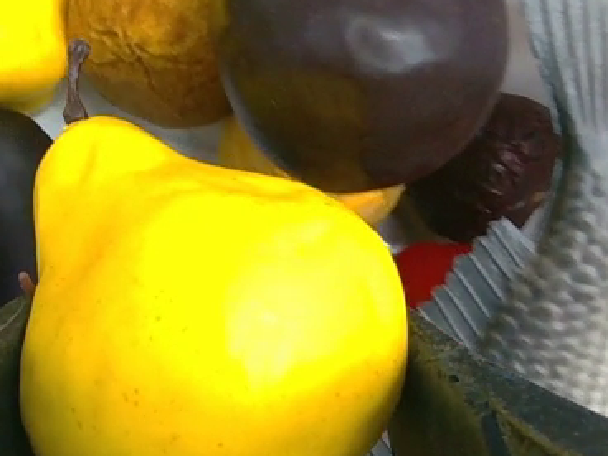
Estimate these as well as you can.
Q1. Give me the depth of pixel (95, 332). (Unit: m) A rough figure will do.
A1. 0.10m

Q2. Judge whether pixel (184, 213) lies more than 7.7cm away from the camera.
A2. Yes

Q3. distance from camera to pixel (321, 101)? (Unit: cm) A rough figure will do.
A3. 14cm

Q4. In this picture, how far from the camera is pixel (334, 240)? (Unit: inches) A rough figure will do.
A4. 4in

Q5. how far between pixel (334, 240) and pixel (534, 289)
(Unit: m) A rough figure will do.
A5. 0.07m

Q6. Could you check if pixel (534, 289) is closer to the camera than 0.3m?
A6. Yes

